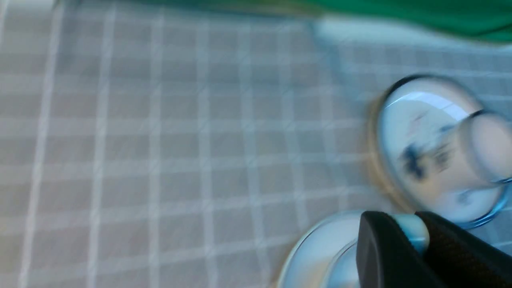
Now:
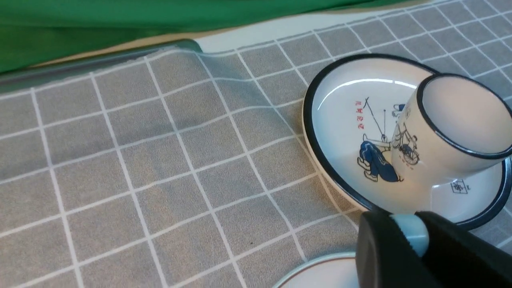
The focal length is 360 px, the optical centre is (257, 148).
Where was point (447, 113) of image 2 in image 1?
[480, 144]
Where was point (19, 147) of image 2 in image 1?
[183, 66]
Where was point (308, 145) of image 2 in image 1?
[374, 130]
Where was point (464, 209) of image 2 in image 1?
[463, 213]
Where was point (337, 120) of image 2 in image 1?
[397, 121]
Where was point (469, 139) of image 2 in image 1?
[487, 166]
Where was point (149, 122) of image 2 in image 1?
[268, 78]
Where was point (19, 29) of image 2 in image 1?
out of view
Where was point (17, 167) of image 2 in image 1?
[181, 80]
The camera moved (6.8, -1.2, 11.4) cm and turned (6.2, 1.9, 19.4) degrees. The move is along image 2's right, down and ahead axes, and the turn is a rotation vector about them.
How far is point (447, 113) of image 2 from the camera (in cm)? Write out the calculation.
In image 1: (480, 144)
Lens distortion: small
Without the rotation = (480, 144) rotated by (-6.2, -1.9, -19.4) degrees = (456, 112)
Disparity in x = 456 - 447 = 9 px, too small to triangulate
Depth by eye ≈ 26.3 cm
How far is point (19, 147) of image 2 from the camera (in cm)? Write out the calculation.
In image 1: (183, 66)
Lens distortion: small
Without the rotation = (183, 66) rotated by (-6.2, -1.9, -19.4) degrees = (155, 136)
Disparity in x = 155 - 19 = 136 px
Pixels from centre = 155 - 257 = -102 px
Depth = (focal length × move right - pixels from centre × move ahead) / disparity = (360 × 6.8 - (-102) × 11.4) / 136 = (2448 - (-1162.8)) / 136 = 3610.8 / 136 = 26.6 cm
